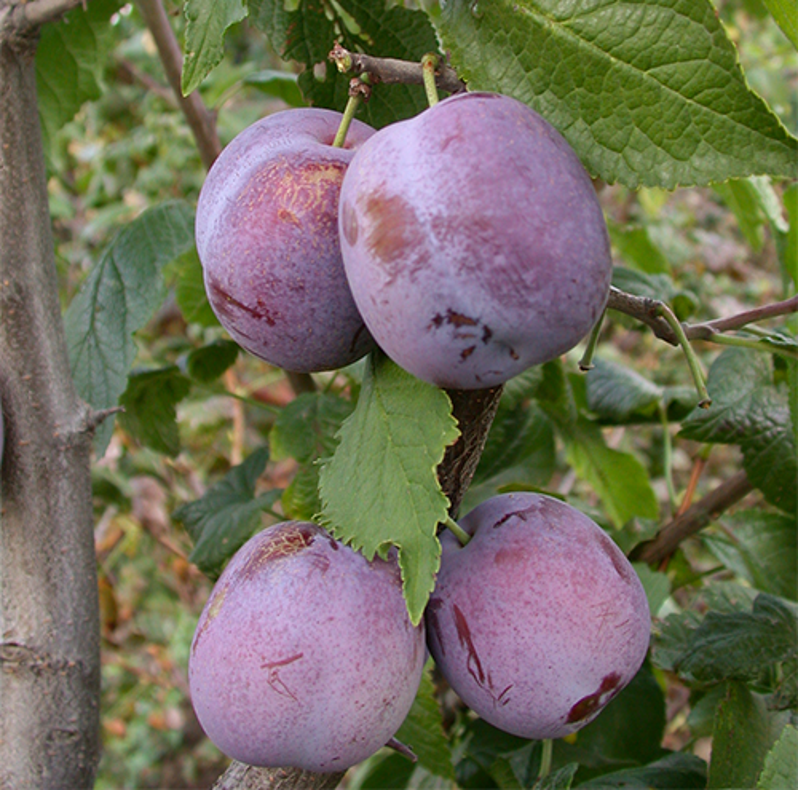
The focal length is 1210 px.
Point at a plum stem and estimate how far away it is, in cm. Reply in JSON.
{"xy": [687, 351], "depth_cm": 22.9}
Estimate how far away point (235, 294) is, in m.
0.216
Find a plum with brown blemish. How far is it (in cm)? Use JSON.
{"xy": [474, 243], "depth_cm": 19.0}
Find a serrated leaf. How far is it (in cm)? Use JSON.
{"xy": [393, 476], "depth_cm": 21.5}
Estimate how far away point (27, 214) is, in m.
0.275
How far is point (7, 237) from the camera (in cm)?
27.2
